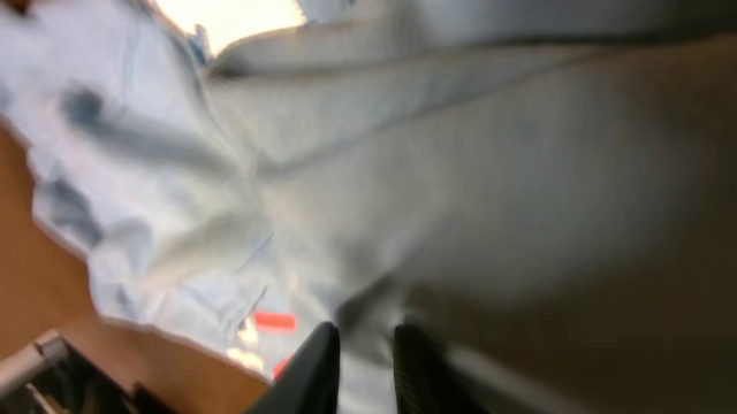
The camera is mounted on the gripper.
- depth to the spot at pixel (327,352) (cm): 7.7
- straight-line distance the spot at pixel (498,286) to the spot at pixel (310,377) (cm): 6.0
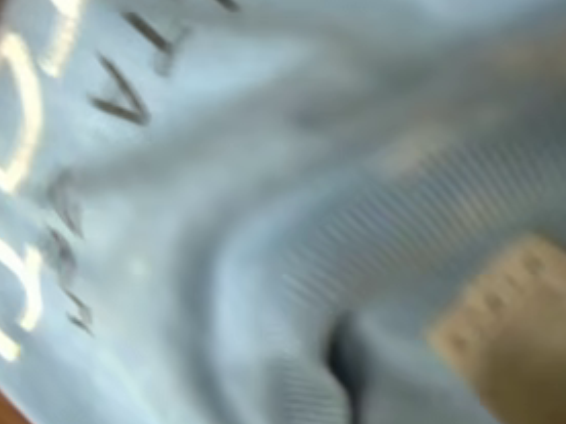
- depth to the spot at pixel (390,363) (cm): 15.4
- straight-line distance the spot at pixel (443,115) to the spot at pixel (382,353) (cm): 5.6
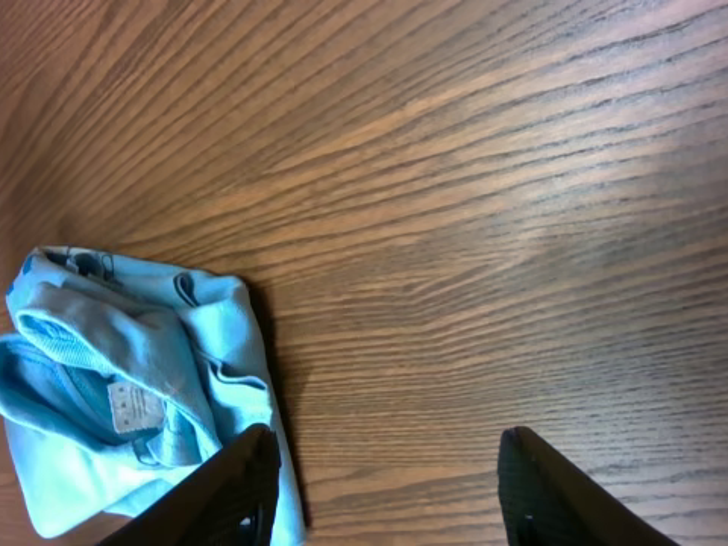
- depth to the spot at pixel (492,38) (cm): 17.8
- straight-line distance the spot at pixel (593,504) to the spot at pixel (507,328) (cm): 14.4
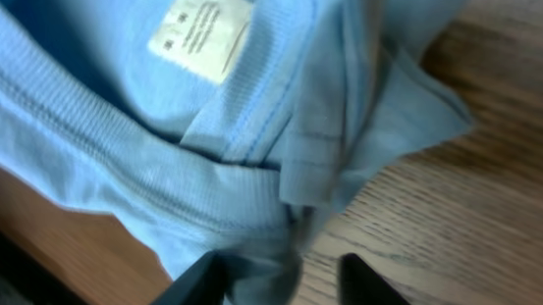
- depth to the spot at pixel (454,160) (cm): 11.2
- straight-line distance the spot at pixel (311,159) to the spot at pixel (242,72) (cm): 3.1
